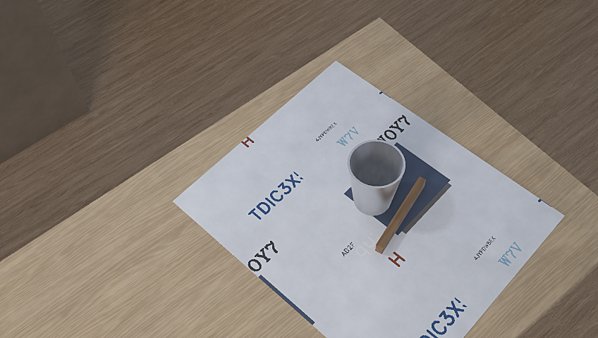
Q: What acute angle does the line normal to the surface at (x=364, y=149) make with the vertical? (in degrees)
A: 83
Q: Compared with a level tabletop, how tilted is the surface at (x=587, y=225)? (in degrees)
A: 0
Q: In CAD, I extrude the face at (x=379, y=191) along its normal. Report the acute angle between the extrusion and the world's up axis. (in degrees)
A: 84
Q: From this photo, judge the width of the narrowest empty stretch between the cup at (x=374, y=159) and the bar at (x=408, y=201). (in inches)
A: 0.6
